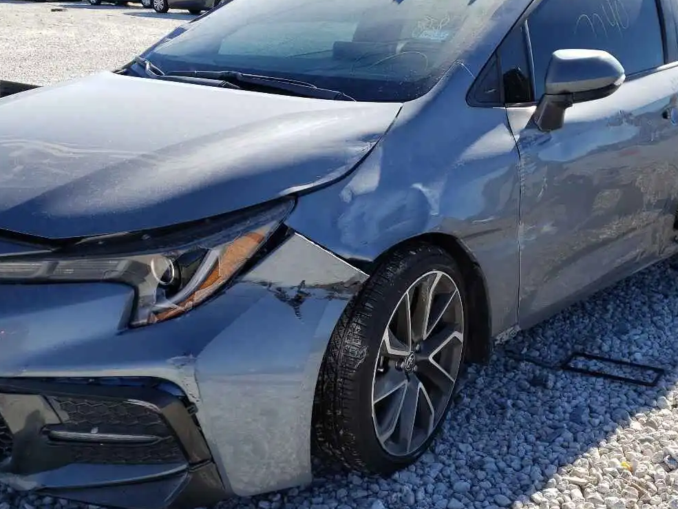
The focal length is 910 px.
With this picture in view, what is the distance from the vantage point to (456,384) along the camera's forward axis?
10.4 ft

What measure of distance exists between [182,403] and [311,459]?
0.57 metres

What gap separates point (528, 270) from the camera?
10.6 feet

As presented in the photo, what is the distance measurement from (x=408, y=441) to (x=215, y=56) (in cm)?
167

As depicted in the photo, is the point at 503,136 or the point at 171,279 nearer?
the point at 171,279

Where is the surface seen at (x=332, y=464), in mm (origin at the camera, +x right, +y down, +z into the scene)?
(-21, 699, 2998)

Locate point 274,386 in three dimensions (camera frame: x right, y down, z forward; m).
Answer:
(-0.17, 0.35, 2.42)

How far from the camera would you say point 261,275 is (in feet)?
7.85

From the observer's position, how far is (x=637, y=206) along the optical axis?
3.73m

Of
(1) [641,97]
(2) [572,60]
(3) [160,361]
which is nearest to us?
(3) [160,361]

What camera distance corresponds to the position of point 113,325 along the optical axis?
2.29 meters

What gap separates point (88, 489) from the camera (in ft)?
7.78

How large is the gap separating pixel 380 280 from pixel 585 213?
1131mm

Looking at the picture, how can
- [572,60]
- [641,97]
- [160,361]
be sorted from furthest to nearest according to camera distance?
[641,97] > [572,60] > [160,361]

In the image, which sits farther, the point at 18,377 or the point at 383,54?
the point at 383,54

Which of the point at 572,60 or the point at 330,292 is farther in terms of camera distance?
the point at 572,60

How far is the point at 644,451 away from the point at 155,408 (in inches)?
70.9

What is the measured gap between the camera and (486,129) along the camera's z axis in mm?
3017

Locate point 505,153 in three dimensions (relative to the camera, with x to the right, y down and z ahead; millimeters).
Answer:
(554, -333, 3047)

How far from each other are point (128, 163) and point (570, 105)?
1.52 m

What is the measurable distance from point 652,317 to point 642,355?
0.48m

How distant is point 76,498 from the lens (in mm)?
2375

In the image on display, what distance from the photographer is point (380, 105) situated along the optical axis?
2924 millimetres
